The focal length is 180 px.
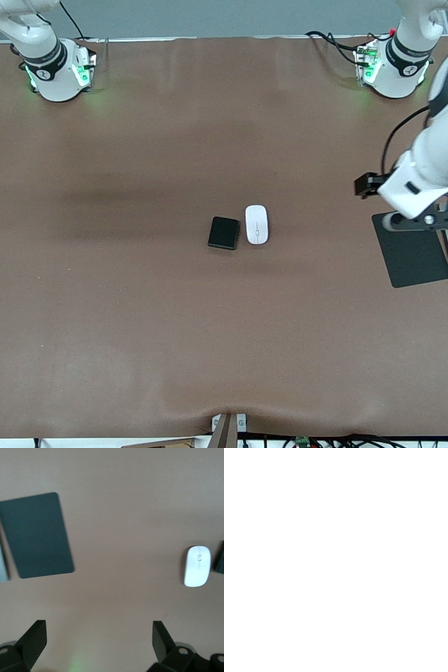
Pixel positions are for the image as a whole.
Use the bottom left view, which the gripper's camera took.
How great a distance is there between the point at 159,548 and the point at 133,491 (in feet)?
0.510

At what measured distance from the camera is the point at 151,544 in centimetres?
46.4

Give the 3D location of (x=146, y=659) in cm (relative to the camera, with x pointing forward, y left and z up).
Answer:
(58.6, -11.4, -32.8)

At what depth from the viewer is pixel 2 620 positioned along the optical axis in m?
0.549

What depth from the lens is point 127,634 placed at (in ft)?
1.819

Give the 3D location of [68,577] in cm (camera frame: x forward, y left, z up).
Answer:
(49.8, 12.2, -4.8)

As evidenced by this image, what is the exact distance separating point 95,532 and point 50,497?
0.134m

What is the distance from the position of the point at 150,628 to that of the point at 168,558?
0.227 m

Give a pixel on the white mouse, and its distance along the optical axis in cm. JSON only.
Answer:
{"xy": [197, 565], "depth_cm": 45.2}

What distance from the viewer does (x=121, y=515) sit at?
0.442m

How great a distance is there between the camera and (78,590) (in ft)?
1.675

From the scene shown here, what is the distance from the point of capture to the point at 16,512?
0.444 m

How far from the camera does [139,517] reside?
443 millimetres

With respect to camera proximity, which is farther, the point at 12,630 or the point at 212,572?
the point at 12,630

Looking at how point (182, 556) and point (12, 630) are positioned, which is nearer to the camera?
point (182, 556)

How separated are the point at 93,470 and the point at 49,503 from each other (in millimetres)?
131

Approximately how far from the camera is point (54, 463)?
1.343 feet

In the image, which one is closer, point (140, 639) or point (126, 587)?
point (126, 587)
